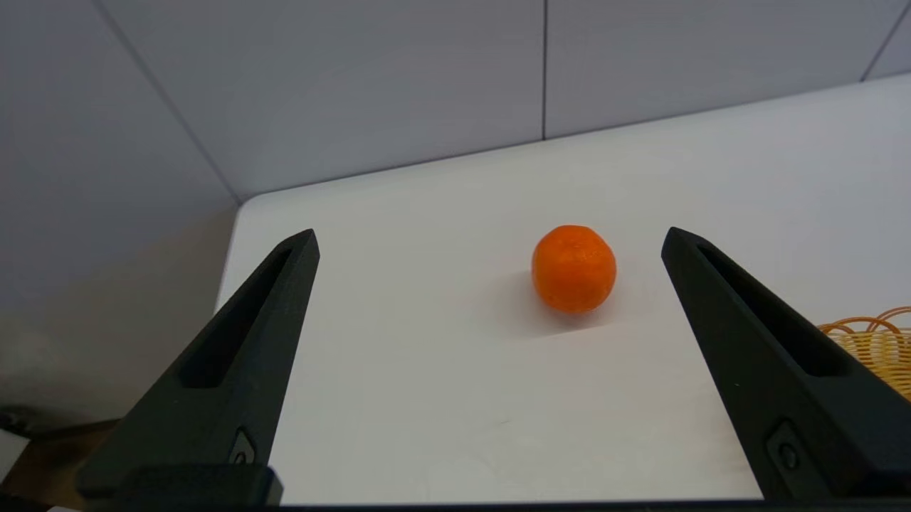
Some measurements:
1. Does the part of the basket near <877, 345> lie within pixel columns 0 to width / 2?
No.
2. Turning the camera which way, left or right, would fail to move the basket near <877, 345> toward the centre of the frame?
Left.
